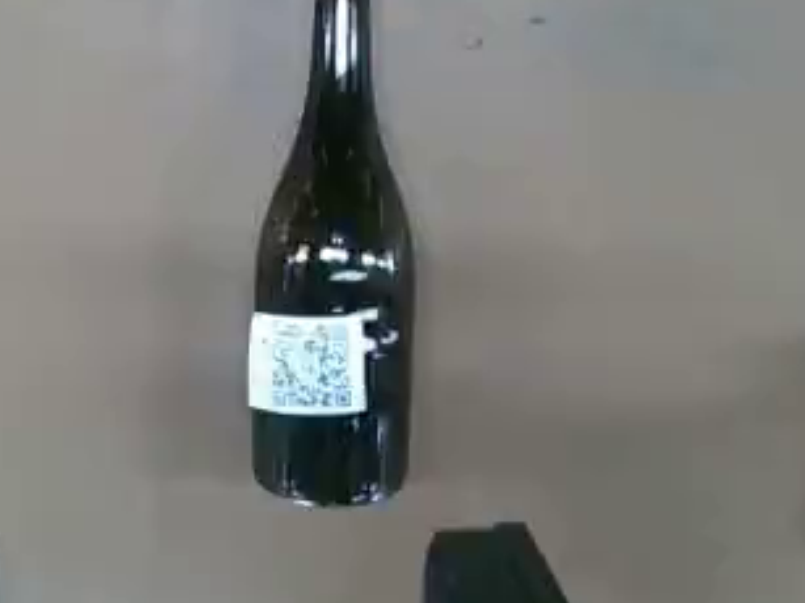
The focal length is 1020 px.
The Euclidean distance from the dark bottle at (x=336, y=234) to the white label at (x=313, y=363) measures 6.6cm.
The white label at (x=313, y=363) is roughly 6.1cm across.
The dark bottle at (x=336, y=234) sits 52.0cm from the camera.
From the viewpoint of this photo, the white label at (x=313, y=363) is 51.1cm away.
